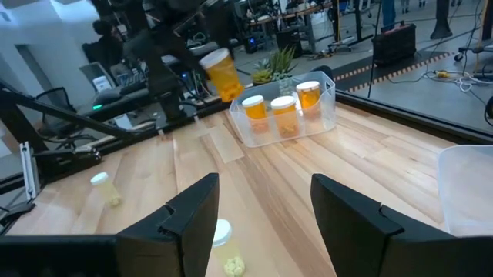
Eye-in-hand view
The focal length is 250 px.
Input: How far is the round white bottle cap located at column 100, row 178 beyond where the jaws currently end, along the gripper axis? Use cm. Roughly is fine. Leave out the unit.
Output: 27
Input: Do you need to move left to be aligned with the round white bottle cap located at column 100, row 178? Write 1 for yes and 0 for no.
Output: 1
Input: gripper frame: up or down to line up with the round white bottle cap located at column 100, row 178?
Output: down
